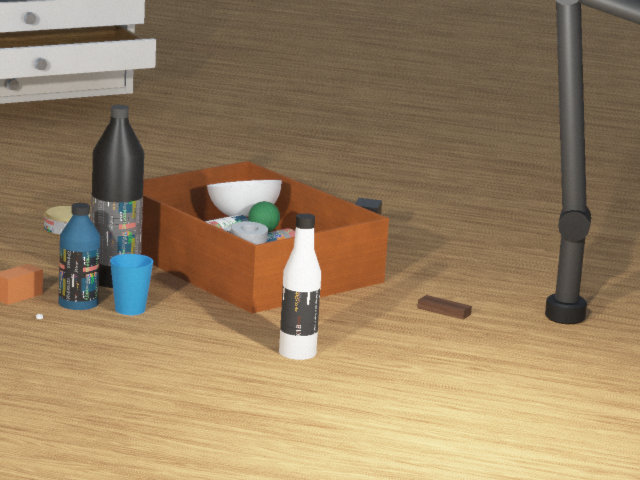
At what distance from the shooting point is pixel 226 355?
331.1 cm

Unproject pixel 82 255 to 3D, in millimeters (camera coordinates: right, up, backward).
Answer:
(-393, -26, -3435)

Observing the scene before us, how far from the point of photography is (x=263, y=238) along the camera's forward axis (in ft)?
11.931

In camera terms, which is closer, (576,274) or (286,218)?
(576,274)

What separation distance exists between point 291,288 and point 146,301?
0.312 m

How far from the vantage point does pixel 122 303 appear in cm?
344.9

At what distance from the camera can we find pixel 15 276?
3471 mm

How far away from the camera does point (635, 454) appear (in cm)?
303.7

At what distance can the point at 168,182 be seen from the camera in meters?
3.812

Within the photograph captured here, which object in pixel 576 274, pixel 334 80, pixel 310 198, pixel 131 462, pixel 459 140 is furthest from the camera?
pixel 334 80

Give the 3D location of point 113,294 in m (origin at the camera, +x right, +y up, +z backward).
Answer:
(-0.353, -0.093, -3.545)

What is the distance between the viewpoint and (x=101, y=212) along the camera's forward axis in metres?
3.538

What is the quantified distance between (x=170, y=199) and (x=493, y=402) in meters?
0.895

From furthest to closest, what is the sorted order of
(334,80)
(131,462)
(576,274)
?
1. (334,80)
2. (576,274)
3. (131,462)

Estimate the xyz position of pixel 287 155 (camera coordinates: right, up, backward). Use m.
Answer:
(-0.069, 0.180, -4.410)

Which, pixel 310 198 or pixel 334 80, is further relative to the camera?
pixel 334 80

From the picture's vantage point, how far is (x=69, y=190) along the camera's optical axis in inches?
160.93

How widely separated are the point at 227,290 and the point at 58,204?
59.6cm

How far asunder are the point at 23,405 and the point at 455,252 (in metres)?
1.073

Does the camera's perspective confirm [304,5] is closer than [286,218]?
No

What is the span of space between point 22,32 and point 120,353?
5.122 ft

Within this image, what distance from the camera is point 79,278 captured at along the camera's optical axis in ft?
11.309

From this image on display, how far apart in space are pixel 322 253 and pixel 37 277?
0.487 m
